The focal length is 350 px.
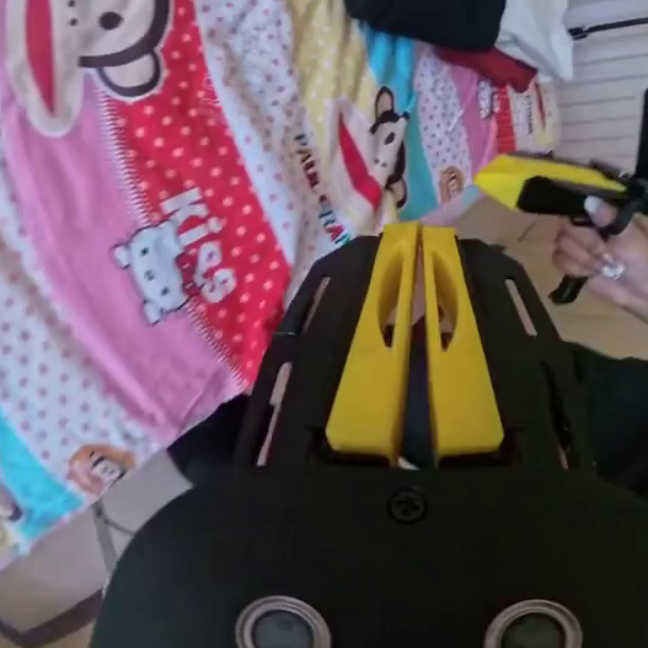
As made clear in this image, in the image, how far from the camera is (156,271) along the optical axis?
331mm

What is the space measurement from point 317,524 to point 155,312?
0.332m

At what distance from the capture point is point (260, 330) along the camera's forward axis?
40.6 cm

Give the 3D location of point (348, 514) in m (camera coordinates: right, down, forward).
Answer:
(0.002, 0.032, 0.056)

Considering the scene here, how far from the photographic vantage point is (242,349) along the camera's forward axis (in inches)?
15.83

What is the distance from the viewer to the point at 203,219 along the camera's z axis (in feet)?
1.125

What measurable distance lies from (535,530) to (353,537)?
1.15 inches

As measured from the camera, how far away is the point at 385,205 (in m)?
0.492

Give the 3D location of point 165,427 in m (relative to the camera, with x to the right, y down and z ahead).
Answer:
(-0.177, 0.117, 0.372)

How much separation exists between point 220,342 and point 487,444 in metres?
0.354

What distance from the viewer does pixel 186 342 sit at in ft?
1.201

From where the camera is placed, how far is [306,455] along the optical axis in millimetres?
72

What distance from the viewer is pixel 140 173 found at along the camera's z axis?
11.68 inches

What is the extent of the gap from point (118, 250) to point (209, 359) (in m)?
0.146

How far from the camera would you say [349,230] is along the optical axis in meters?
0.453

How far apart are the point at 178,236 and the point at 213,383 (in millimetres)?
161

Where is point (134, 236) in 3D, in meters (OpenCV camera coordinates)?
(-0.186, -0.071, 0.311)
